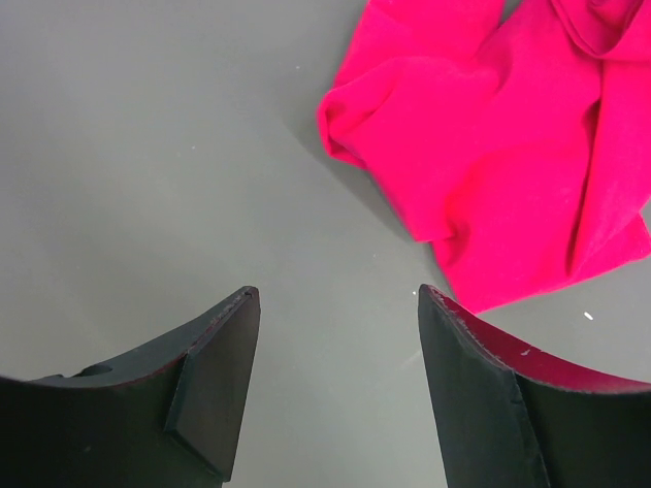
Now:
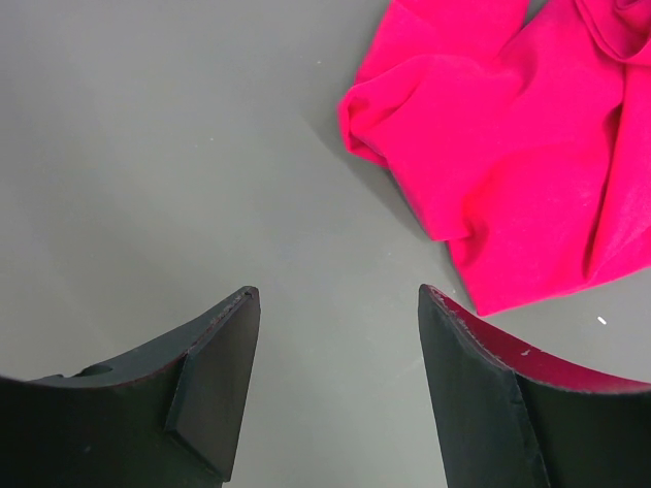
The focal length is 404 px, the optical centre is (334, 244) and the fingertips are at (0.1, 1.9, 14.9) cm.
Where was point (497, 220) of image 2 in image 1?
[479, 219]
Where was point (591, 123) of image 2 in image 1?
[570, 120]
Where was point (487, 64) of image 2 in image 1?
[463, 64]
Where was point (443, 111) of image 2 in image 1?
[420, 113]
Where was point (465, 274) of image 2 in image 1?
[450, 274]
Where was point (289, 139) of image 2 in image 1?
[270, 144]
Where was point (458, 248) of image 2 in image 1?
[442, 248]
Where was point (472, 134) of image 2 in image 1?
[450, 135]
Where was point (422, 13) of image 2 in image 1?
[397, 15]
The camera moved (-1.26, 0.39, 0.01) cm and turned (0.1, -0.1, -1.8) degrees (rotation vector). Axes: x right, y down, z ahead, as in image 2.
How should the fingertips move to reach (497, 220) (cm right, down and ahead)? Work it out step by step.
Same point in image 1: (479, 219)
Lens distortion: small
Without the rotation = (479, 219) rotated by (-0.1, 0.1, 1.8) degrees = (480, 224)
Shift in x = 480 - 497 = -17 px
Pixels from centre = 480 - 334 = 146 px
Depth = (focal length * move right - pixels from centre * move ahead) / shift = (404 * (-1.26) - 146 * 0.01) / (-17) = (-509.04 - 1.46) / (-17) = -510.5 / (-17) = 30.0 cm
Right of the camera = (x - centre x) * depth / focal length = (497 - 334) * 30.0 / 404 = 12.1 cm
Down from the camera = (y - centre y) * depth / focal length = (220 - 244) * 30.0 / 404 = -1.8 cm
From the fingertips = (right, down, depth) - fingertips = (12.1, -1.8, 30.0) - (0.1, 1.9, 14.9) = (12.0, -3.7, 15.1) cm
Between the fingers? no
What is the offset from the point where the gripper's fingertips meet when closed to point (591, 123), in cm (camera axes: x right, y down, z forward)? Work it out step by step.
Same point in image 1: (570, 120)
Lens distortion: small, but the parallax is too slight for a reliable depth
Depth by eye: about 29.4 cm
Right of the camera: about 19.0 cm
Down from the camera: about -8.9 cm
From the fingertips = (right, down, depth) - fingertips = (19.0, -8.9, 29.4) - (0.1, 1.9, 14.9) = (18.9, -10.8, 14.5) cm
Between the fingers? no
